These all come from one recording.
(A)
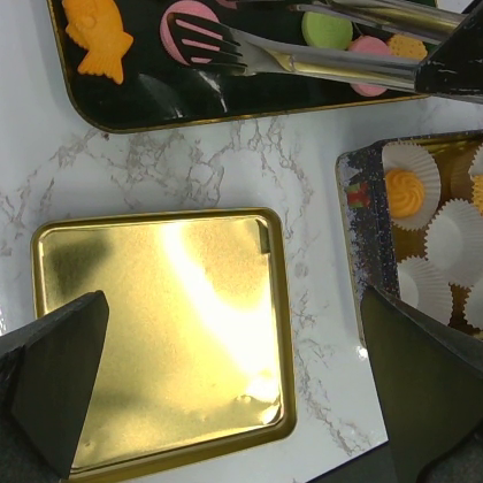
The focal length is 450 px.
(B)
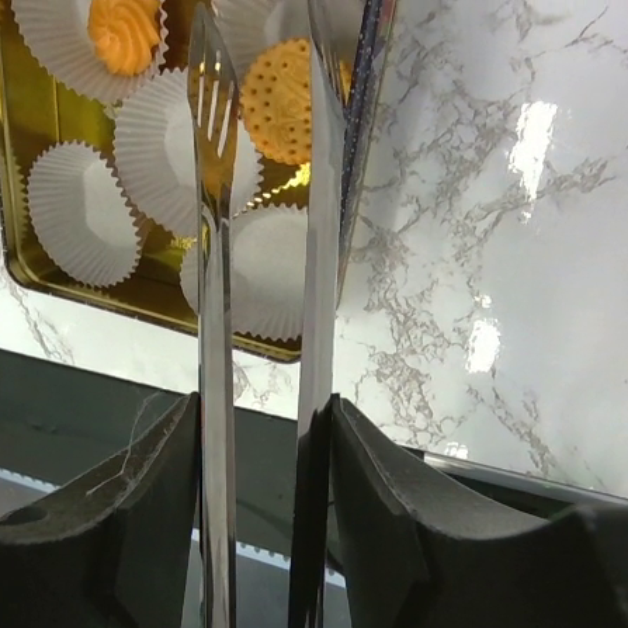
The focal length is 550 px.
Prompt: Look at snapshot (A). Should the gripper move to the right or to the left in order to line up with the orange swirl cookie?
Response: Right.

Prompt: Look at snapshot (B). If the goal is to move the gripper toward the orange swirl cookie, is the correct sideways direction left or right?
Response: Left.

